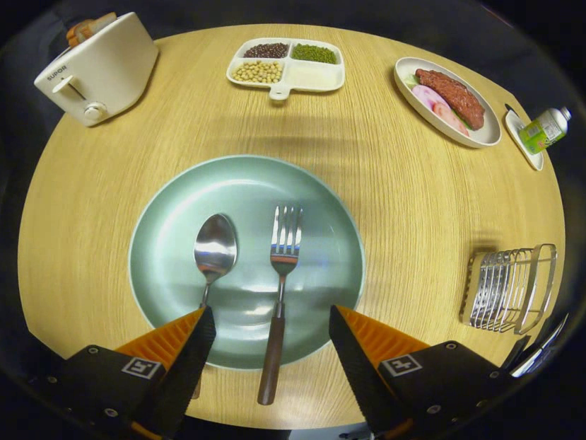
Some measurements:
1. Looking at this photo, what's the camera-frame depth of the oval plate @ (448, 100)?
Around 9.7 inches.
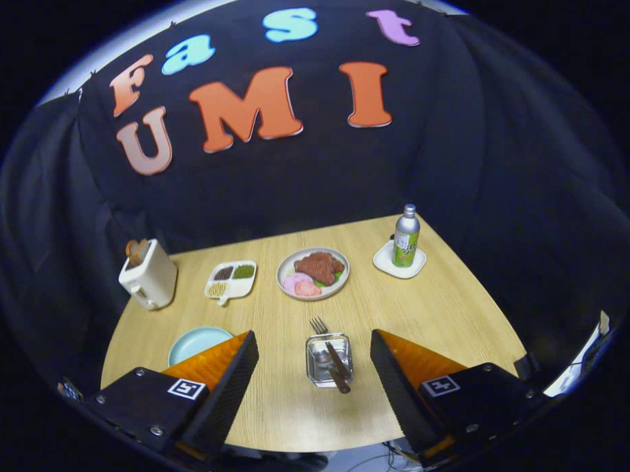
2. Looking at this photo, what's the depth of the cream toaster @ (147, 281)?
Around 19.7 inches.
